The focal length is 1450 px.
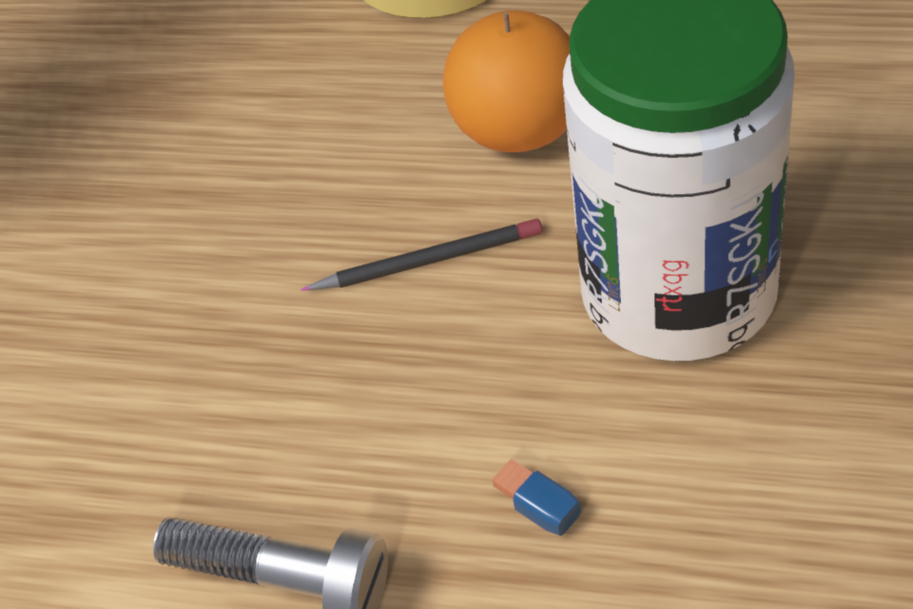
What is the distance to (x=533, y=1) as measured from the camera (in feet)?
2.64

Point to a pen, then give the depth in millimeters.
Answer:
(430,255), 685 millimeters

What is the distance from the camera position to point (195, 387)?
26.03 inches

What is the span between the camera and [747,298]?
1.999 ft

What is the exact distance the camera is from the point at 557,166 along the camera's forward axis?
722 mm

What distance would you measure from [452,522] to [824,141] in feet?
0.90

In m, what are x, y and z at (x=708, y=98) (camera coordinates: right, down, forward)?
(0.091, -0.074, 0.520)

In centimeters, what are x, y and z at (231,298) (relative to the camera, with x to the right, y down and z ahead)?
(-10.8, -0.3, 69.3)

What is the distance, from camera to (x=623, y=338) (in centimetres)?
63.3

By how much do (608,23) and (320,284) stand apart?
8.06 inches

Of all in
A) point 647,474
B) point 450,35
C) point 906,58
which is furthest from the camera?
point 450,35

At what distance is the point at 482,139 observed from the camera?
70.7 centimetres

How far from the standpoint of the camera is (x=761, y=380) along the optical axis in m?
0.63

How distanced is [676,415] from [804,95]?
0.21 meters

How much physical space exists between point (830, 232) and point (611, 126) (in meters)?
0.18

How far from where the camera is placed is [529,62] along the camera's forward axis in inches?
26.91

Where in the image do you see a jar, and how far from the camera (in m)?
[679, 168], 0.539 m

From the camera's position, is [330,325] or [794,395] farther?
[330,325]

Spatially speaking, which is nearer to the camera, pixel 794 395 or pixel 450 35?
pixel 794 395
